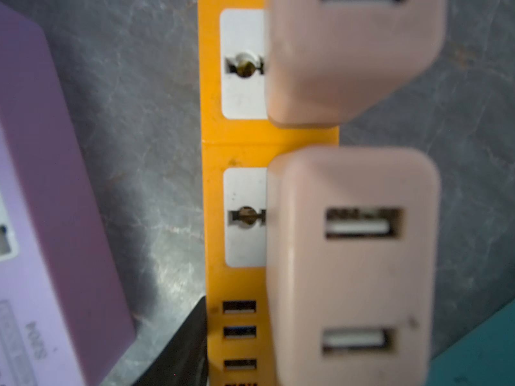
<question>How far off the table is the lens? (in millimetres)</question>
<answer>109 millimetres</answer>
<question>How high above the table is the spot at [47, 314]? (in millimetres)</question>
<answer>31 millimetres</answer>
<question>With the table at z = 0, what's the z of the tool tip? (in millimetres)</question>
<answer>19 millimetres</answer>
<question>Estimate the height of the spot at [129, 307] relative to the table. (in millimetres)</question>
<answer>0 millimetres</answer>
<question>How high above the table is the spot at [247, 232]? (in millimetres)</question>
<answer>33 millimetres</answer>
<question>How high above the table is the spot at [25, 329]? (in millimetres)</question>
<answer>31 millimetres</answer>
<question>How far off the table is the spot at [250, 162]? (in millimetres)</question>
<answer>34 millimetres</answer>
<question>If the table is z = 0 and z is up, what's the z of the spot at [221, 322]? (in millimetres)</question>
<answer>33 millimetres</answer>
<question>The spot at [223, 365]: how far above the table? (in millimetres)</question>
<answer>32 millimetres</answer>
